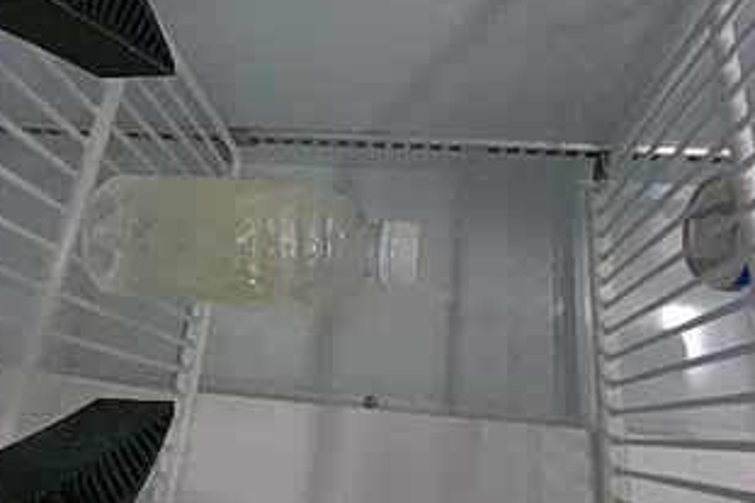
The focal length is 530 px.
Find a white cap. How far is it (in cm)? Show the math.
Location: (399, 232)
Opposite edges: (396, 282), (401, 221)
Size in pixels = sqrt((401 - 396)**2 + (282 - 221)**2) = 61 px
Real size ~ 2.7 cm
Distance from the camera = focal length * real size / size in pixels = 530 * 2.7 / 61 = 23.5 cm
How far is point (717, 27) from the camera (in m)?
0.229
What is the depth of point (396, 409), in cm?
36.5
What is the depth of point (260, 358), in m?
0.389
